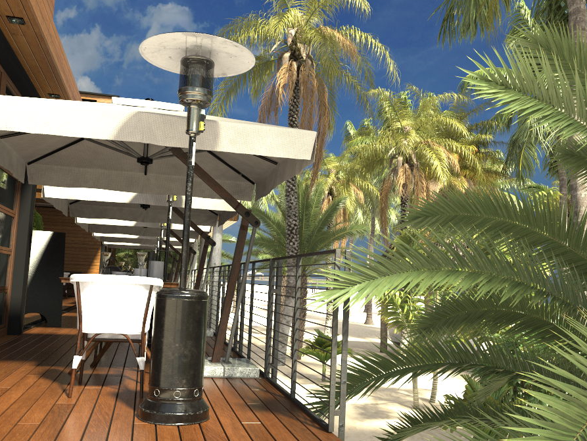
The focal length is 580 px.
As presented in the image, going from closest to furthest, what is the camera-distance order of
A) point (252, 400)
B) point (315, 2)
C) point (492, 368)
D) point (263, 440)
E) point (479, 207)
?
point (263, 440)
point (492, 368)
point (252, 400)
point (479, 207)
point (315, 2)

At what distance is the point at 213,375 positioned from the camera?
185 inches

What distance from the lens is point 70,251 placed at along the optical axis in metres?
19.8

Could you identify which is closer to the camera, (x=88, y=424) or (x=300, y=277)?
(x=88, y=424)

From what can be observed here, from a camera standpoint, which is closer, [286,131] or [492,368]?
[492,368]

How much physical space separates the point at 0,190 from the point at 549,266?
5563 millimetres

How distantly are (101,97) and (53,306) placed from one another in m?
13.7

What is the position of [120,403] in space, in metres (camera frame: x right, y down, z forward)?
(-1.07, 1.13, 3.57)

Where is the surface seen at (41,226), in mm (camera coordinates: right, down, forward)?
(-6691, 147, 15304)

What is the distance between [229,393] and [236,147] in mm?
1724

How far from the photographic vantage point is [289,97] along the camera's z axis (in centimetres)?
1790

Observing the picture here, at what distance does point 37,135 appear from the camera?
16.5ft

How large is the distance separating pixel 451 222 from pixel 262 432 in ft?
7.16

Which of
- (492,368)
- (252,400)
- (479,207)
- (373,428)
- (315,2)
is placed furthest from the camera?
(315,2)

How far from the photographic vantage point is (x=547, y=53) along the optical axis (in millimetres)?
3882

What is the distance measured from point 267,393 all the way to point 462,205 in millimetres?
1980

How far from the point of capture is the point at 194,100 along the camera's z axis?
11.3 feet

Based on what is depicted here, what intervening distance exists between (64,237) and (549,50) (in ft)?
24.0

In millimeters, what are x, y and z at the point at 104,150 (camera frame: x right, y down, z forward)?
(-1855, -689, 5693)

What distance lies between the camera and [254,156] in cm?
542

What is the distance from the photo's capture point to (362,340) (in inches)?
1174

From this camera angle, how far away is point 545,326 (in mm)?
4236

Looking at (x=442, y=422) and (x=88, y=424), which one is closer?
(x=88, y=424)
